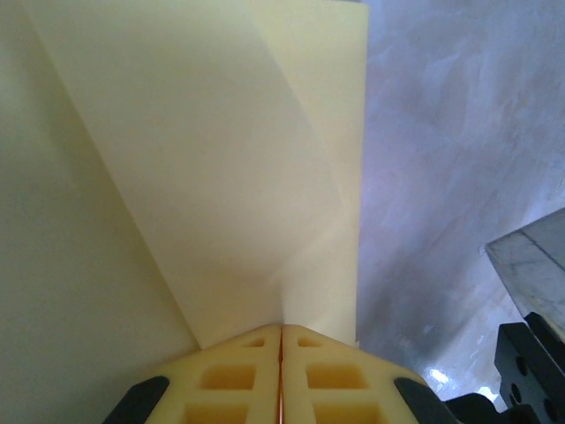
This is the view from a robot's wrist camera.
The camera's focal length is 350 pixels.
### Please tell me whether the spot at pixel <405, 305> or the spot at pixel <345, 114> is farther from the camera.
The spot at pixel <405, 305>

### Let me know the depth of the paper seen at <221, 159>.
Approx. 7.0 cm

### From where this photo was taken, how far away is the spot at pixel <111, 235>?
Approx. 6.0 cm

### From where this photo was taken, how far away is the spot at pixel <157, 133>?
Approx. 6.1 cm

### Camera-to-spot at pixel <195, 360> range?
Approx. 7.1 cm

